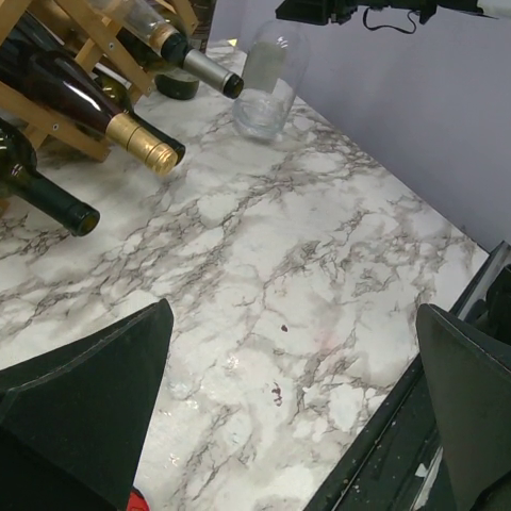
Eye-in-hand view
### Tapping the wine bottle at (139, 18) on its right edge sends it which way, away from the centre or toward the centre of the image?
Away from the centre.

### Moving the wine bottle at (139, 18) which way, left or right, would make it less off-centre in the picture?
Right.

